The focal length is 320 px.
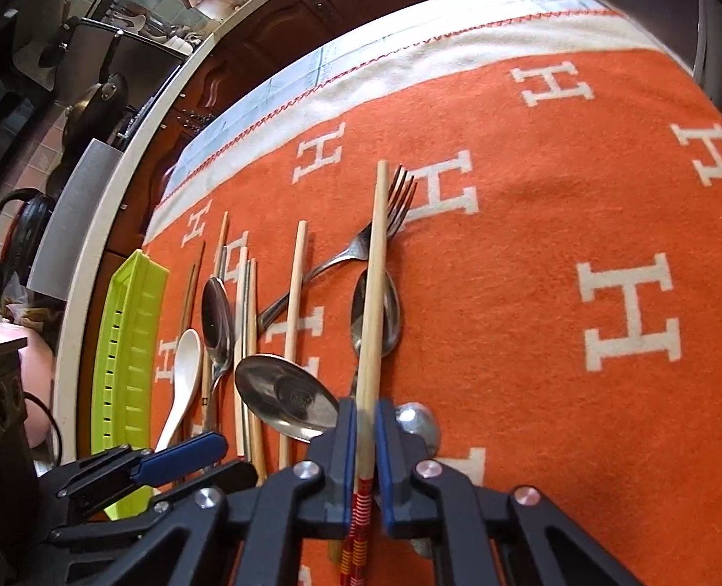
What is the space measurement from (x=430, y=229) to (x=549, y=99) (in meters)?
0.12

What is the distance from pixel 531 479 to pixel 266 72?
1.22 metres

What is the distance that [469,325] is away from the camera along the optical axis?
12.9 cm

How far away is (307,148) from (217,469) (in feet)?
0.75

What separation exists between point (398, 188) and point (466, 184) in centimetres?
3.5

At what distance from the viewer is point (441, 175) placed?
6.33 inches

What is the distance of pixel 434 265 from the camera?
147mm

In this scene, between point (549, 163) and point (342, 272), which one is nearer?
point (549, 163)

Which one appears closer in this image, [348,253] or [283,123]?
[348,253]

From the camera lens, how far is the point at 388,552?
0.11 metres

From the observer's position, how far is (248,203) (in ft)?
0.84

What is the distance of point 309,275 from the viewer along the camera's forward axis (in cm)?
18.2

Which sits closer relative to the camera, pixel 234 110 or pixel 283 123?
pixel 283 123

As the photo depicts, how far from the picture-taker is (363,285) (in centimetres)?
15.6

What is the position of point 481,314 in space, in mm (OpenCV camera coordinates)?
(51, 8, 127)

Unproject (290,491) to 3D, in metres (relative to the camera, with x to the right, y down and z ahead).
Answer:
(-0.018, 0.048, 0.066)

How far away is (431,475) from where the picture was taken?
7.2 cm

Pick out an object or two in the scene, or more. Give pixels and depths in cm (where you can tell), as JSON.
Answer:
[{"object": "orange cloth", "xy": [546, 257], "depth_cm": 11.9}, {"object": "fork", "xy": [363, 247]}, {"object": "small metal spoon", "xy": [387, 309], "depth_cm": 14.5}]
